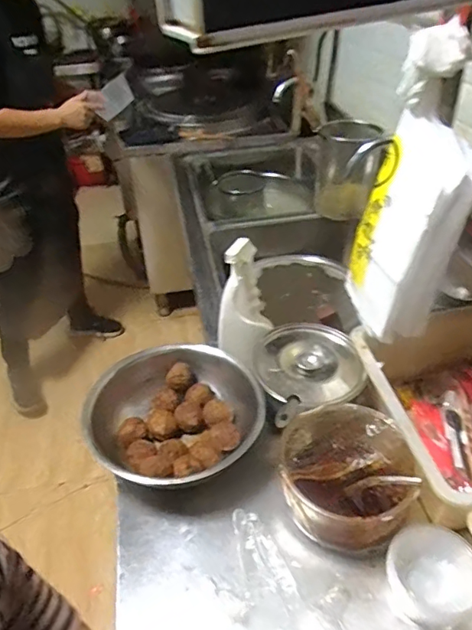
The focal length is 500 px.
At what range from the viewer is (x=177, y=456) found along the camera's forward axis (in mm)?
724

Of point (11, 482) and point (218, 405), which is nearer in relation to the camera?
point (218, 405)

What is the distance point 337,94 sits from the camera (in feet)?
6.047

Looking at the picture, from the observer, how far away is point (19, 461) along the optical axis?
1689mm

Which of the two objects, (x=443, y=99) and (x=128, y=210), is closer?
(x=443, y=99)

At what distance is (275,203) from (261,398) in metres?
1.069

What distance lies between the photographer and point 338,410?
0.699 meters

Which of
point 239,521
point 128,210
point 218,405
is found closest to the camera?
point 239,521

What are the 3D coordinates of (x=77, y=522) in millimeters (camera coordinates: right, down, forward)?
(-488, 639, 1530)

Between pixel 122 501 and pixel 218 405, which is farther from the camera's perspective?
pixel 218 405

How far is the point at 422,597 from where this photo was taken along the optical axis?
59.1 centimetres

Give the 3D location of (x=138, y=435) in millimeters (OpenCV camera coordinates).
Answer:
(-148, 184, 755)

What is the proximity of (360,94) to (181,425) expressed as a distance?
4.871 feet

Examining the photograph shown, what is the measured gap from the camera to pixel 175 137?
1.944 metres

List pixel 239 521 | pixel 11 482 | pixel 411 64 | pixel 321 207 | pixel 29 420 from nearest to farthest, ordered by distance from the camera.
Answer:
pixel 411 64 < pixel 239 521 < pixel 321 207 < pixel 11 482 < pixel 29 420

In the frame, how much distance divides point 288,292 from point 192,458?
2.301ft

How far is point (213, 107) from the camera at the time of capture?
7.090 feet

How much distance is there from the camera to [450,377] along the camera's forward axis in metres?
0.847

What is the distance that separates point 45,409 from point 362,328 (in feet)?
4.745

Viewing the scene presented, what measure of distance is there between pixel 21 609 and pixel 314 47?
181.2cm

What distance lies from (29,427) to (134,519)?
128.9 centimetres

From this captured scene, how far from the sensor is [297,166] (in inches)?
74.80

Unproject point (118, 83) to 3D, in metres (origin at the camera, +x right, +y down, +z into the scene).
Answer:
(-0.374, -0.738, 1.593)
